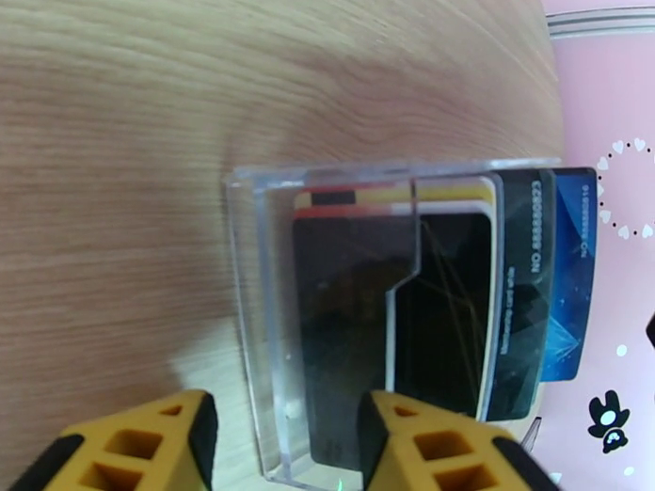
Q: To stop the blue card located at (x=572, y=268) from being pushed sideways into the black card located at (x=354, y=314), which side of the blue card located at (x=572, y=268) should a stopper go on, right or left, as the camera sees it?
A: left
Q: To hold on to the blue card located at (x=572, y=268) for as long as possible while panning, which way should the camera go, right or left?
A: right
